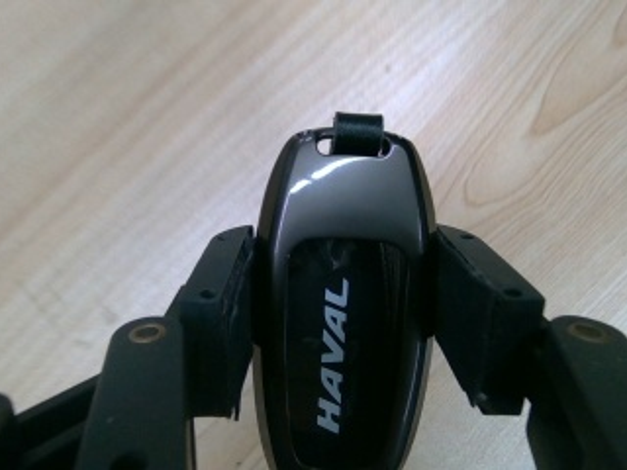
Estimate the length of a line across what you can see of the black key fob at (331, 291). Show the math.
Actual span ≈ 3.7 cm
Edge pixels: (255, 289), (422, 294)
Span in pixels = √((422 - 255)² + (294 - 289)²) = 167 px
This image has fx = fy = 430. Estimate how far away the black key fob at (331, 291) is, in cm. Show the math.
Depth = focal length × actual span / span in pixels = 430 × 3.7 / 167 = 9.5 cm
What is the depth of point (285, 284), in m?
0.094
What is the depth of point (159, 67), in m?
0.192
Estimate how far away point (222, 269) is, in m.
0.085
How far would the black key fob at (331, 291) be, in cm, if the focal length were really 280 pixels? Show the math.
Depth = focal length × actual span / span in pixels = 280 × 3.7 / 167 = 6.2 cm
